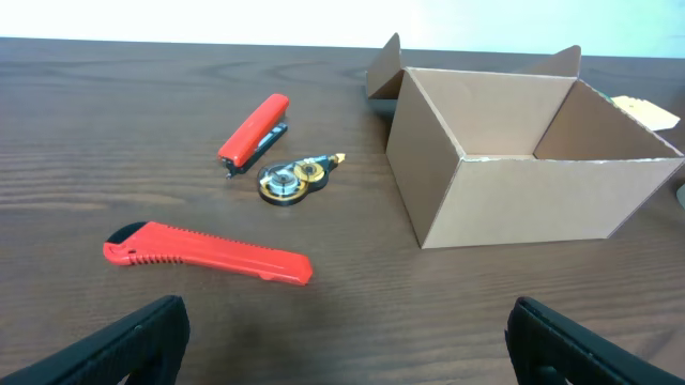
In the photo, the box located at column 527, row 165 is found to the right of the gripper.
In the pointing direction, the distance still to close between the jaws and the box is 15.2 centimetres.
